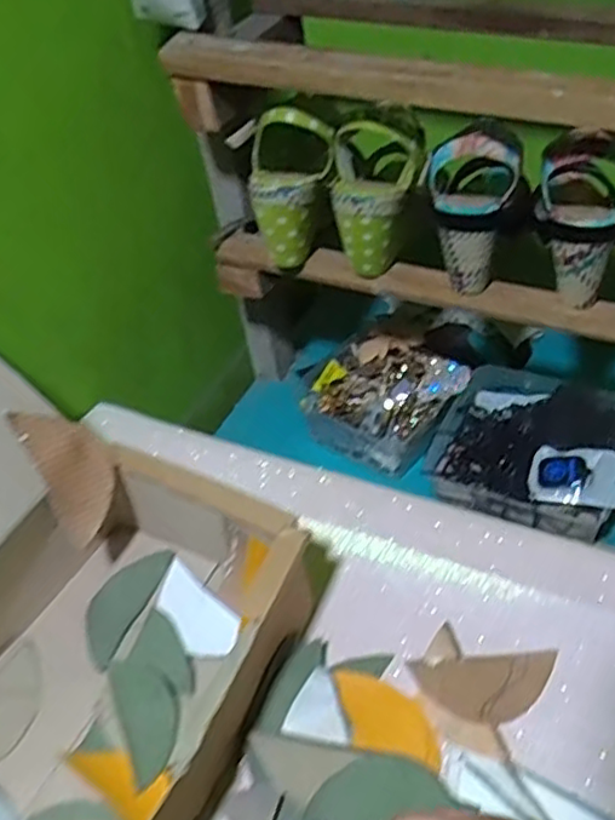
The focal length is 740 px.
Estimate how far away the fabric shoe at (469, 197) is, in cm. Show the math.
Edges: (503, 124), (453, 288)
True size across the line of sight ~ 15.2 cm
Apparent size = sqrt((503 - 453)**2 + (288 - 124)**2) = 171 px
Distance = focal length * true size / apparent size = 740 * 15.2 / 171 = 65.8 cm
